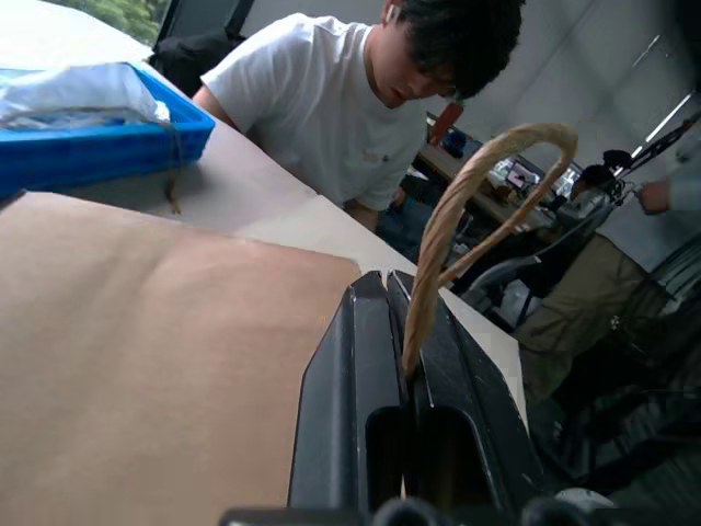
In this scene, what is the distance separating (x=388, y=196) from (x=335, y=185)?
6.48 inches

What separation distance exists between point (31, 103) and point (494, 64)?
1.851ft

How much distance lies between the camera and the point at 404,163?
0.98 metres

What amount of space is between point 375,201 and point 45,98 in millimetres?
763

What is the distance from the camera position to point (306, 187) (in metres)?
0.70

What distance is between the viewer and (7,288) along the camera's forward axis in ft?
0.50

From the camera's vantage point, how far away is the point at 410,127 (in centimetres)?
90.9

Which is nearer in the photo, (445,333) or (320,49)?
(445,333)

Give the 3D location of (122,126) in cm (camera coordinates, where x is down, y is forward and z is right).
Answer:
(-12.6, 38.9, -20.8)

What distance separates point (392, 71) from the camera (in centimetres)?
72.0

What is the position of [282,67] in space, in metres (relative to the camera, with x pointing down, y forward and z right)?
(-0.352, 0.764, -0.122)

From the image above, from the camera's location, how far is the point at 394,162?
3.119 ft

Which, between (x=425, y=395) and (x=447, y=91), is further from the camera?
(x=447, y=91)

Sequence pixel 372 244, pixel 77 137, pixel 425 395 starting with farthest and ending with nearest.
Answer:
pixel 372 244, pixel 77 137, pixel 425 395

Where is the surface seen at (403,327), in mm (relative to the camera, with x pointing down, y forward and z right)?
(10, 71, 9)

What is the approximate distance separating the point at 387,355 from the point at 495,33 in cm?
64.8

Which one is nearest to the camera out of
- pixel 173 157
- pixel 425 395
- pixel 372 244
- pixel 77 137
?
pixel 425 395

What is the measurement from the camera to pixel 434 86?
68.1cm

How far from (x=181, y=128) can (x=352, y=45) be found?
17.80 inches

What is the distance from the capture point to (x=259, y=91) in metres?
0.77

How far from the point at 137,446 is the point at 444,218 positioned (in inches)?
5.64

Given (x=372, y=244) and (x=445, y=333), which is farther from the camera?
(x=372, y=244)

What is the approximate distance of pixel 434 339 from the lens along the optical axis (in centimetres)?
6.9
